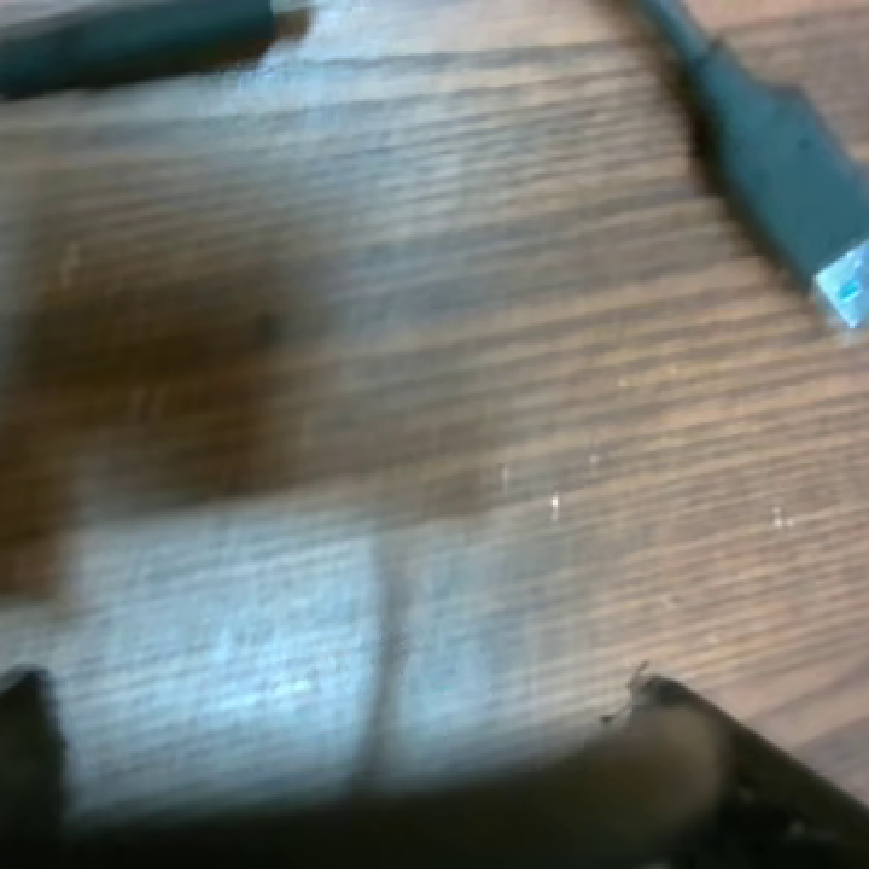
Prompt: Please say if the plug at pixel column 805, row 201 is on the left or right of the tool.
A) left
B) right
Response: B

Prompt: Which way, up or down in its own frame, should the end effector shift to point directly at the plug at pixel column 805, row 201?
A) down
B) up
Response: B

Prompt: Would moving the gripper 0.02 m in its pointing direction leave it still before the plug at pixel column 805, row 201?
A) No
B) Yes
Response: B

